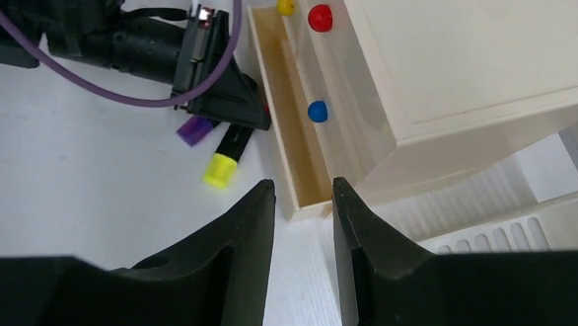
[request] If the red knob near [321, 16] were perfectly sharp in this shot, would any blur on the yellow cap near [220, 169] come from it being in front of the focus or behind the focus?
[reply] Behind the focus.
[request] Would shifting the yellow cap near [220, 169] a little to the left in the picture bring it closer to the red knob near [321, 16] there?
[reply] No.
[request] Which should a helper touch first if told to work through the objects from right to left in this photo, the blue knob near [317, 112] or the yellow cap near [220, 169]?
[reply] The blue knob.
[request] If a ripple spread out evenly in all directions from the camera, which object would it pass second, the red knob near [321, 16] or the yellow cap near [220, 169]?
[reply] The yellow cap.
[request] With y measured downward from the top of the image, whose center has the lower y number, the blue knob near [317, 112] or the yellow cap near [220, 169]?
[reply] The blue knob.
